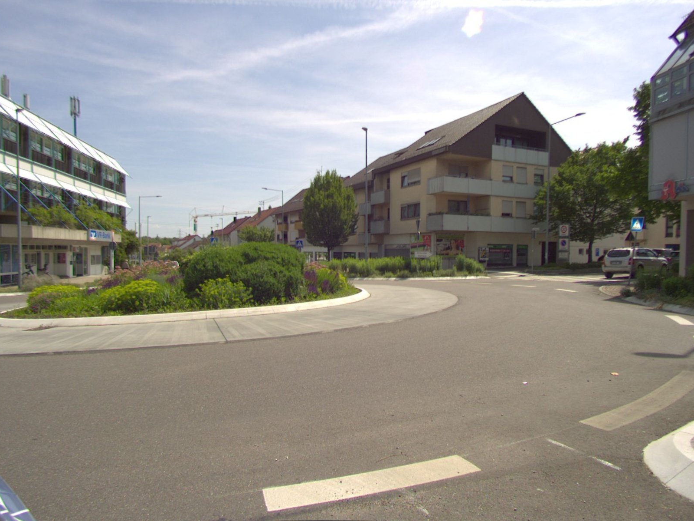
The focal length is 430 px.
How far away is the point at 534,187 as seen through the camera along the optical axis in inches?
1446

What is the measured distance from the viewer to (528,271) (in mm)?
31536

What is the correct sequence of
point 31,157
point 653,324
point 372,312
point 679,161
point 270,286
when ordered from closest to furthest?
point 653,324
point 372,312
point 270,286
point 679,161
point 31,157

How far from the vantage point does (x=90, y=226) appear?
123 feet

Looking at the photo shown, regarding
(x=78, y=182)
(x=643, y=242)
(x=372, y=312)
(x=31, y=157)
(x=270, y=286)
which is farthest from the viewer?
(x=643, y=242)

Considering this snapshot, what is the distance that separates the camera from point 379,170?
1625 inches

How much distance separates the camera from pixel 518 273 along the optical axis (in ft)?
102

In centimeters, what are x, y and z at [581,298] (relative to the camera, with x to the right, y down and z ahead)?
(759, 120, 1441)

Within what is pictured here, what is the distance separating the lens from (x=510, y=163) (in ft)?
117

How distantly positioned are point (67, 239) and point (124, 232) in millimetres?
18268

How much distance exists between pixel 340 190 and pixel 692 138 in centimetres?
2827

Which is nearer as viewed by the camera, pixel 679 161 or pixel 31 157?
pixel 679 161

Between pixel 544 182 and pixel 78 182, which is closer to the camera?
pixel 544 182

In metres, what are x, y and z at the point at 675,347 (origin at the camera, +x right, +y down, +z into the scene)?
(4.82, 1.24, 6.58)

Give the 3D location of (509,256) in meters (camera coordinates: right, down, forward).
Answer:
(13.91, -0.31, 37.95)

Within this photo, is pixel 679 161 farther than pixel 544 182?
No

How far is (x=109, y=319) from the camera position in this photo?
32.2ft

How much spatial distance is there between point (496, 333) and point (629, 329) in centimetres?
245

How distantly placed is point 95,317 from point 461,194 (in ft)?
96.2

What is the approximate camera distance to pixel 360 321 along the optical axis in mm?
9236

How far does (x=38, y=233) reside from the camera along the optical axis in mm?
26993

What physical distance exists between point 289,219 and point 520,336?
61.8 meters

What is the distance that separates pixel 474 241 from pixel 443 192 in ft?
18.5
